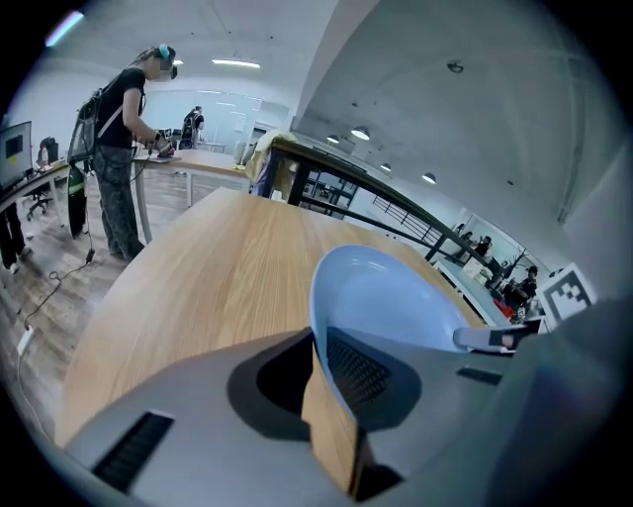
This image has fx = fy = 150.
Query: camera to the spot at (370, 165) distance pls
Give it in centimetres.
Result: 606.2
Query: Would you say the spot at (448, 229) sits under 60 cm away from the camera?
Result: No
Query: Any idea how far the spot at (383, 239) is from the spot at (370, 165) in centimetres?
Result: 702.8
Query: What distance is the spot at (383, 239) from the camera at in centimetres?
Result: 77.4
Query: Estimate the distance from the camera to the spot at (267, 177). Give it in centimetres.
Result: 67.0
